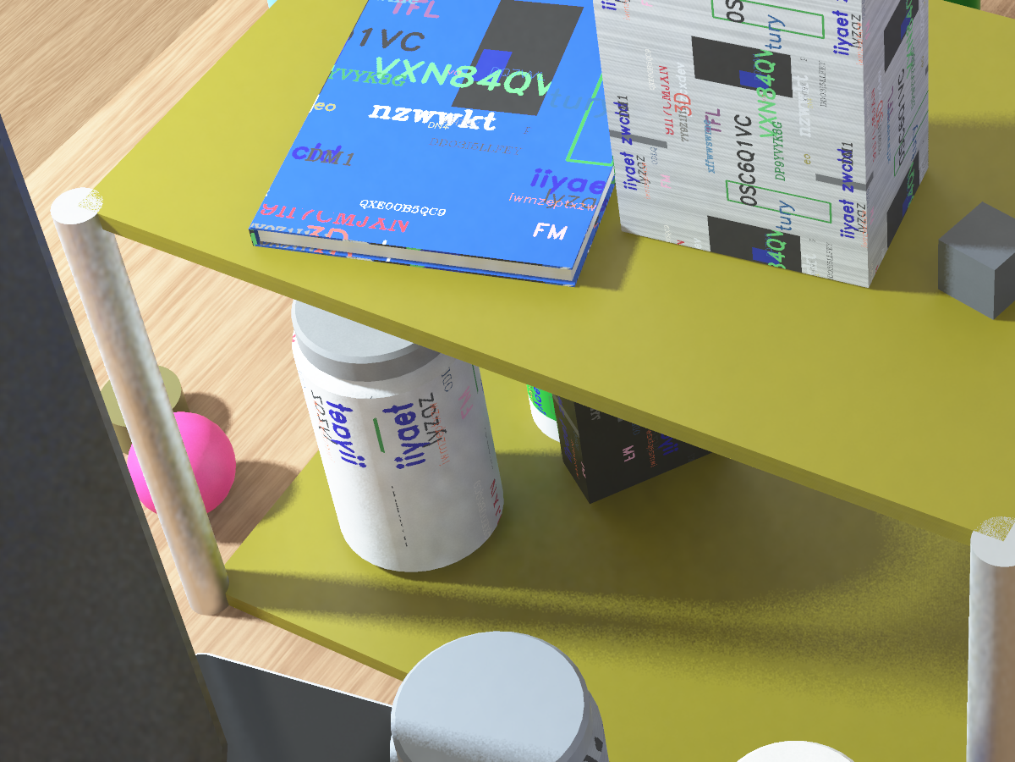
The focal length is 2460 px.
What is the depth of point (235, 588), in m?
1.123
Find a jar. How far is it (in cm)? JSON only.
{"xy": [398, 442], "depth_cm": 104.5}
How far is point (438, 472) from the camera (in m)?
1.065
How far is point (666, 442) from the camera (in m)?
1.123
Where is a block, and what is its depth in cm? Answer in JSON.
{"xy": [979, 261], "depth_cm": 83.9}
